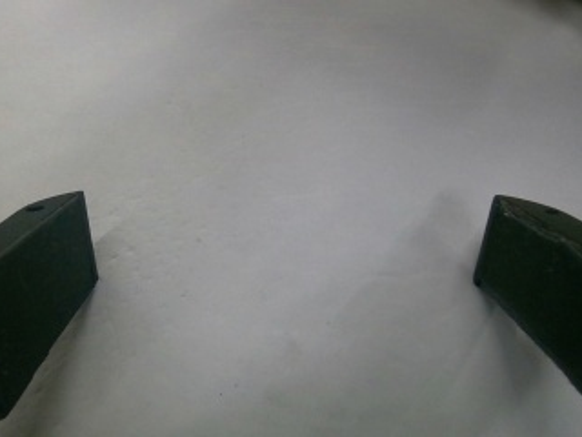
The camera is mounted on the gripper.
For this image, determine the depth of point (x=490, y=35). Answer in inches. 6 in
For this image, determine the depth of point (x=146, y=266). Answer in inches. 4 in
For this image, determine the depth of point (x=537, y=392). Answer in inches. 4 in
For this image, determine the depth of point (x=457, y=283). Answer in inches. 4 in
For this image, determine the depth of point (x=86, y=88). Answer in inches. 5 in
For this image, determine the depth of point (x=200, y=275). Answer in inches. 4 in
